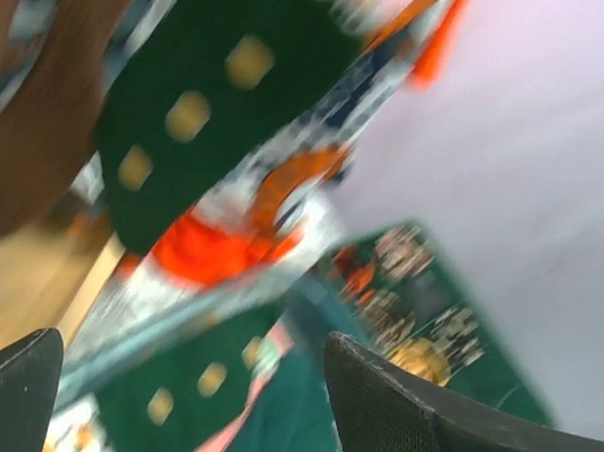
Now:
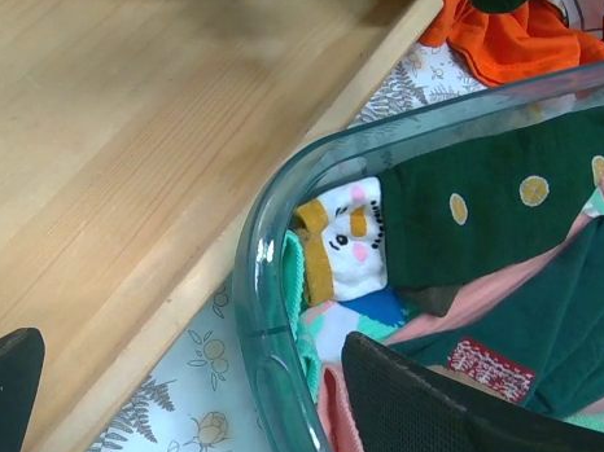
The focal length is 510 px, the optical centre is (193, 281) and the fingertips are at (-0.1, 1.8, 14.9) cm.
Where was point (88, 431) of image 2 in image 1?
out of view
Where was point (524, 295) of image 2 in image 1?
out of view
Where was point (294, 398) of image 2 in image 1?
out of view
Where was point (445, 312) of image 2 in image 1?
out of view
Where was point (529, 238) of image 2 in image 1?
[219, 413]
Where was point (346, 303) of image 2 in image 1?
out of view
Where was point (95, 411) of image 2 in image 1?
out of view
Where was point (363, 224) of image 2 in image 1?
[89, 435]
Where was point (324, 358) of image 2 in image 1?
out of view
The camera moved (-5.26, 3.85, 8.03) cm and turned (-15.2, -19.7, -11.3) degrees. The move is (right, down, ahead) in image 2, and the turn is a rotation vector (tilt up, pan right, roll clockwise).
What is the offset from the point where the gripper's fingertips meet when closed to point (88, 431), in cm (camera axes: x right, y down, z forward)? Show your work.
Match in image 1: out of view, so can't triangulate
Estimated depth ~ 21.5 cm
Right of the camera = (x - centre x) * depth / focal length = (88 - 193) * 21.5 / 510 = -4.4 cm
Down from the camera = (y - centre y) * depth / focal length = (431 - 281) * 21.5 / 510 = 6.3 cm
From the fingertips = (right, down, depth) - fingertips = (-4.4, 6.3, 21.5) - (-0.1, 1.8, 14.9) = (-4.3, 4.5, 6.6) cm
Is that point where the fingertips would close? no
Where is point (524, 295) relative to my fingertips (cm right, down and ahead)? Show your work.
Match in image 1: out of view, so can't triangulate
Estimated depth ~ 28.8 cm
Right of the camera ~ 18.9 cm
Down from the camera ~ 0.8 cm
From the fingertips = (right, down, depth) - fingertips = (18.9, 0.8, 28.8) - (-0.1, 1.8, 14.9) = (19.0, -1.0, 13.9) cm
Is that point where the fingertips would close? no
